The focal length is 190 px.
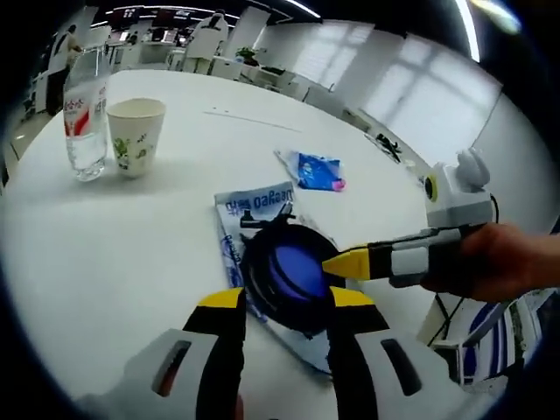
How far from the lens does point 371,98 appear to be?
2243 mm

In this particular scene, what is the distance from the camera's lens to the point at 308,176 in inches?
13.09

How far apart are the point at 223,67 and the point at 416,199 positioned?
2.99 m

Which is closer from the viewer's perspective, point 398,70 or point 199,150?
point 199,150

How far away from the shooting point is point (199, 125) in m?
0.30

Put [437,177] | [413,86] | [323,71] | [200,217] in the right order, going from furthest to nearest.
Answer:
1. [323,71]
2. [413,86]
3. [200,217]
4. [437,177]

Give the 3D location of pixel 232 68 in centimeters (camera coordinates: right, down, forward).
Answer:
(-86.0, -222.6, 221.1)

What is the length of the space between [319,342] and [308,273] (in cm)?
6.5

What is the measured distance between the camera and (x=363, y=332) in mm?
58

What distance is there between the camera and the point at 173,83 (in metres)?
0.44

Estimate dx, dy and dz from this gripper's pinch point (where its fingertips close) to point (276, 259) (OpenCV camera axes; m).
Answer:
(-0.006, -0.008, 0.032)

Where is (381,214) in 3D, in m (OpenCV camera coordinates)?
(0.216, 0.010, 0.390)

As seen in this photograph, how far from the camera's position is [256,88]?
0.78m

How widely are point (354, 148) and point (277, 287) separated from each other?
74.1 cm

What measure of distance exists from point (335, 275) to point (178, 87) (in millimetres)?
644

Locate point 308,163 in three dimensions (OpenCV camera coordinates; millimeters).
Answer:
(41, -91, 351)

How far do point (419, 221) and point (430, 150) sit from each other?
196.5 cm

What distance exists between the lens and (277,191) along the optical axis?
0.22m

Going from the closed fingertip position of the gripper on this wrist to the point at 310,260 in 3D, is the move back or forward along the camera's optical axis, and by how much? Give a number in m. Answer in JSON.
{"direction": "forward", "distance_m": 0.046}

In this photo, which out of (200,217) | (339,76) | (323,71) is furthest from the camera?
(323,71)

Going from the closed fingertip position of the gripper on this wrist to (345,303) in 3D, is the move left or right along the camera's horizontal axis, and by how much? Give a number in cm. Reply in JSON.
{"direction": "right", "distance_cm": 3.2}

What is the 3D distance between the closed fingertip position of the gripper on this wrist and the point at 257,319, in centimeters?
4.7

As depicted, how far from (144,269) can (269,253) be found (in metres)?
0.11

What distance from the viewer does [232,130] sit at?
341 mm

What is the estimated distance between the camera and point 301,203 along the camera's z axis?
27.5cm

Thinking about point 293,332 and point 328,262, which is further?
point 328,262

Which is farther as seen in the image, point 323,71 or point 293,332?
point 323,71
